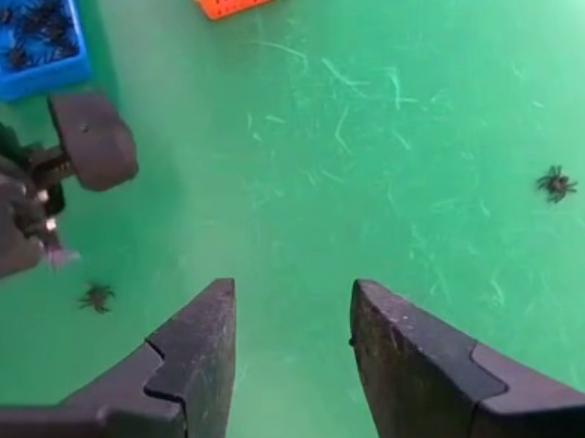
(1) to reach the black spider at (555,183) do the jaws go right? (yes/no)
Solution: yes
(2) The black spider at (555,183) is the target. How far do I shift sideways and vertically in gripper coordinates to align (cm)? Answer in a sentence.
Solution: To line the gripper up with the black spider at (555,183) in its own frame, it should move 24.8cm to the right and 5.7cm down.
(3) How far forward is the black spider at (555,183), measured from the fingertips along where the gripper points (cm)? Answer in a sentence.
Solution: The remaining forward travel before the fingers are even with the black spider at (555,183) is 31.7cm.
